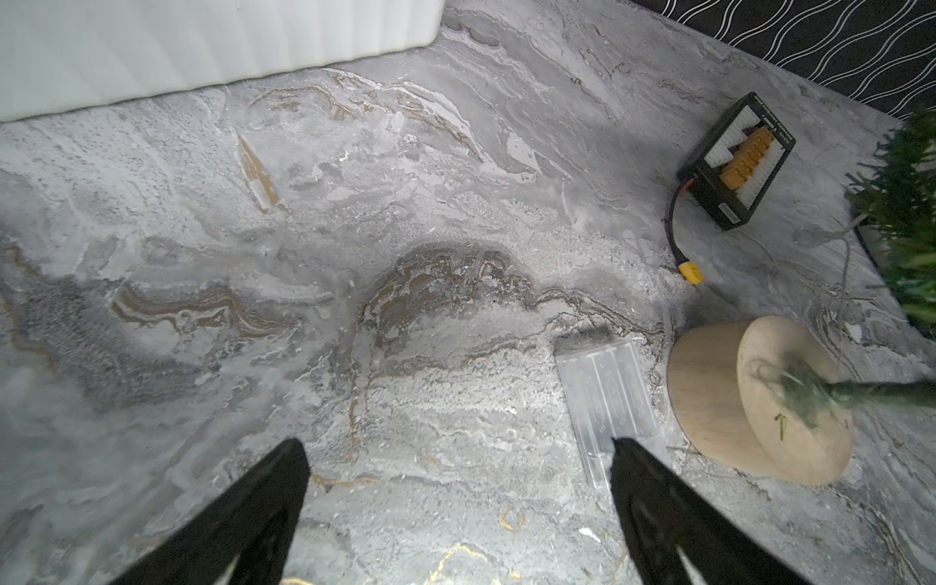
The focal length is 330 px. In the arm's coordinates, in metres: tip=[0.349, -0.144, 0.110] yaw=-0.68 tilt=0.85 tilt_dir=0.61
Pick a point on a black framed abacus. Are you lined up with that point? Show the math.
Black framed abacus: pixel (737, 161)
Spot straight below the gripper: (410, 431)
Gap right in the image ≈ 0.280 m
Gap up in the image ≈ 0.203 m
Image right, in the arm's axes = (cos(yaw), sin(yaw)) = (cos(-0.68), sin(-0.68)) = (0.778, -0.629)
Image up, in the arm's axes = (-sin(yaw), cos(yaw)) = (0.629, 0.778)
Move = gap right · image right + gap up · image up = 0.280 · (0.778, -0.629) + 0.203 · (0.629, 0.778) = (0.346, -0.018) m
New position = tip + move = (0.349, -0.144) + (0.346, -0.018) = (0.695, -0.162) m
Distance to move = √(0.346² + (-0.018)²) = 0.346 m
Lined up (within 0.02 m)? 0.346 ≥ 0.02, so no
